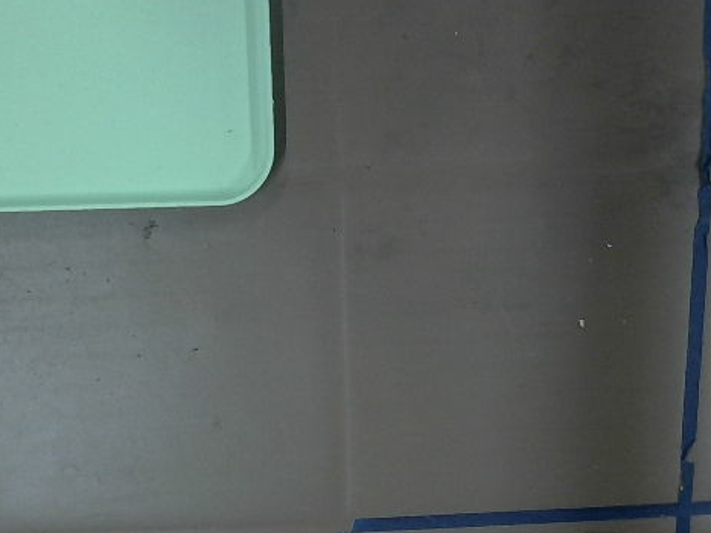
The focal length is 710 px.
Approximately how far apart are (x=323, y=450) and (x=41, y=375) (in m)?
0.190

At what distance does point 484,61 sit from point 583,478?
28.4 cm

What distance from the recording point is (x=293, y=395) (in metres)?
0.459

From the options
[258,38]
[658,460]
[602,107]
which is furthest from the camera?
[658,460]

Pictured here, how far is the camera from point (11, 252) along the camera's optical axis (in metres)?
0.429

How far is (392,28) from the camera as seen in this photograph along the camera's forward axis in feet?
1.421

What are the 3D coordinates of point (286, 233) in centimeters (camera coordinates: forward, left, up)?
(44.4, 4.3, 2.1)

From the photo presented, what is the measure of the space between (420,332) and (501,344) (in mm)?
54

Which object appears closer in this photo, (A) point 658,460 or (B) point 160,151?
(B) point 160,151

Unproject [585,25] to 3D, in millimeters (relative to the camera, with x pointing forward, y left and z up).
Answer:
(444, -138, 145)

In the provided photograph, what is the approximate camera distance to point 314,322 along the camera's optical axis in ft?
1.488

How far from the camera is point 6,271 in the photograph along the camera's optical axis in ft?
1.412

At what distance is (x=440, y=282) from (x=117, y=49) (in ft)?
0.798

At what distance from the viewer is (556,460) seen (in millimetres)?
483

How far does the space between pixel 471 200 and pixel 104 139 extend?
0.229m

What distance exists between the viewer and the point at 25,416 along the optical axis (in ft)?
1.455

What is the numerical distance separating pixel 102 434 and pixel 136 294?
3.82 inches

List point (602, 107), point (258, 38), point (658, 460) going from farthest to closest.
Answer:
point (658, 460) > point (602, 107) > point (258, 38)

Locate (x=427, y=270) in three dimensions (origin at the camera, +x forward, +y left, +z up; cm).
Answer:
(45.6, -4.5, -0.3)

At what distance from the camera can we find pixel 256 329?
0.450 meters

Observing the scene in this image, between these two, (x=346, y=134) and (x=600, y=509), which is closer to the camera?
(x=346, y=134)

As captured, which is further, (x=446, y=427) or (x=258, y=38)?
(x=446, y=427)

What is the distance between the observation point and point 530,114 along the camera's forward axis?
1.471ft
